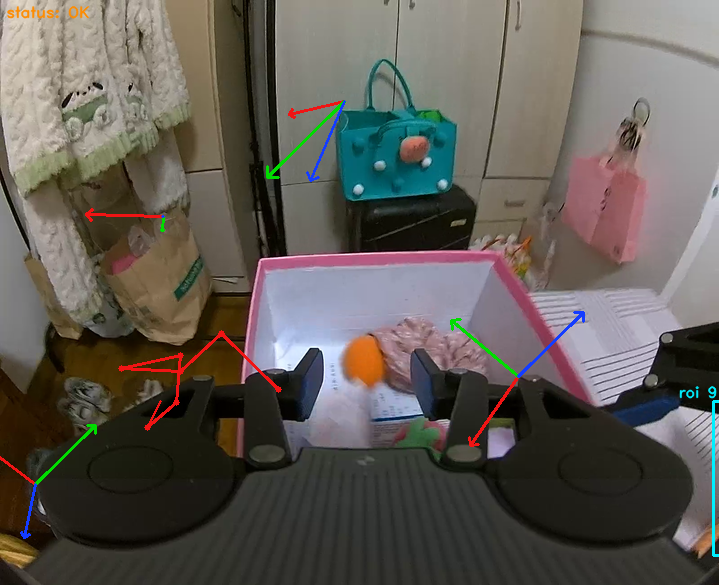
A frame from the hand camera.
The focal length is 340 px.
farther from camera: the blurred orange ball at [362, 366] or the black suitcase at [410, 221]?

the black suitcase

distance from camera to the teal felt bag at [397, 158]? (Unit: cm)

78.5 cm

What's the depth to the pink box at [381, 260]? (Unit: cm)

27.0 cm

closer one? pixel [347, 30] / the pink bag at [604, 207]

pixel [347, 30]

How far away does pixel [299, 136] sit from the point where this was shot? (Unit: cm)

86.9 cm

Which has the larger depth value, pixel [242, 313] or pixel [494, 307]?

pixel [242, 313]

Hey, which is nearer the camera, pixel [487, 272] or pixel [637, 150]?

pixel [487, 272]

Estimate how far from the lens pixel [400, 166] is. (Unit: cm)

79.9 cm

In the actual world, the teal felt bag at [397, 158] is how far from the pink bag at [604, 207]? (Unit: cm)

67.2 cm

